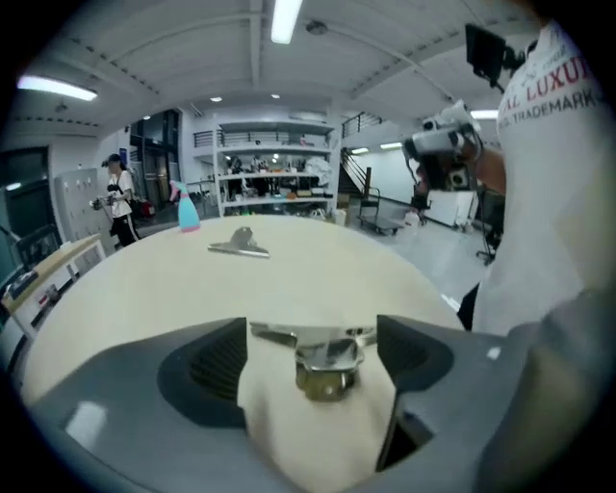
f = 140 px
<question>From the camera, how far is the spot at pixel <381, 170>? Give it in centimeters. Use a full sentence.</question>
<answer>The spot at pixel <381, 170> lies at roughly 508.6 centimeters from the camera.</answer>
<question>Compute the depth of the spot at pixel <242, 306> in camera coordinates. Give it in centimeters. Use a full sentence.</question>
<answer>From where the picture was taken, the spot at pixel <242, 306> is about 19.2 centimeters away.</answer>
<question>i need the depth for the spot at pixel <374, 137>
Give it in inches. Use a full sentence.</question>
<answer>Seen from the camera, the spot at pixel <374, 137> lies at a depth of 172.3 inches.</answer>
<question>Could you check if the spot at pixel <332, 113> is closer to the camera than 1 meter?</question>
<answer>No</answer>
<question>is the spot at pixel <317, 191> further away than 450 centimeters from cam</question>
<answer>No</answer>
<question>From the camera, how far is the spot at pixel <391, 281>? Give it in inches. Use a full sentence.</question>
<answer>The z-distance from the camera to the spot at pixel <391, 281> is 9.7 inches.</answer>
